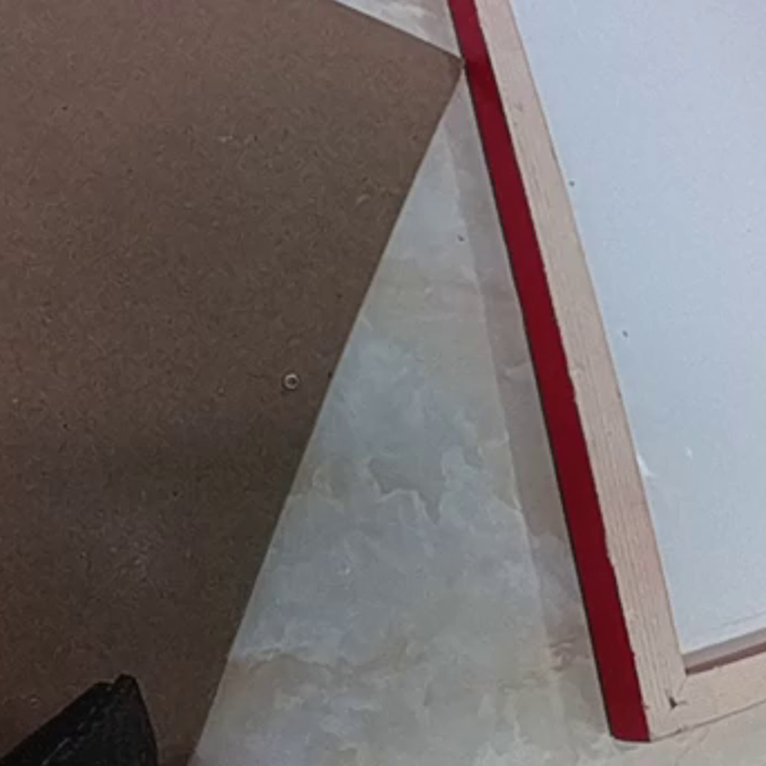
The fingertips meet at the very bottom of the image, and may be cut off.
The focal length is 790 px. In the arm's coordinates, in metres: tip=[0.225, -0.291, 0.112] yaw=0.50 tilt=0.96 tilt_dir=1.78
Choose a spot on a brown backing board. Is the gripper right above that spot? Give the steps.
Brown backing board: at (81, 170)
Going straight down, the gripper lands at: (316, 713)
Error right in the image ≈ -0.082 m
Error up in the image ≈ 0.146 m
Image right, in the arm's axes = (cos(yaw), sin(yaw)) = (cos(0.50), sin(0.50)) = (0.878, 0.479)
Image up, in the arm's axes = (-sin(yaw), cos(yaw)) = (-0.479, 0.878)
Move = error right * image right + error up * image up = -0.082 * (0.878, 0.479) + 0.146 * (-0.479, 0.878) = (-0.142, 0.089) m
Target = tip + move = (0.225, -0.291) + (-0.142, 0.089) = (0.083, -0.202) m
Distance to move = sqrt((-0.142)^2 + 0.089^2) = 0.168 m
Lined up (within 0.02 m)? 0.168 >= 0.02, so no
